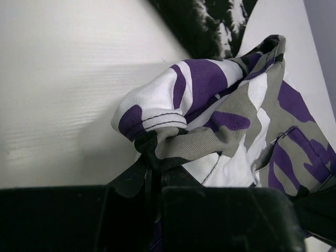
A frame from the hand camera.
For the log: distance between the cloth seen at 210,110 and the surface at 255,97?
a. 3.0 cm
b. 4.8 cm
a
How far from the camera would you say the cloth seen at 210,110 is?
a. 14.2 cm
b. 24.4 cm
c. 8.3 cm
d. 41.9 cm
a
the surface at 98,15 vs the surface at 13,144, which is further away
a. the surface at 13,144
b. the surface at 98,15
b
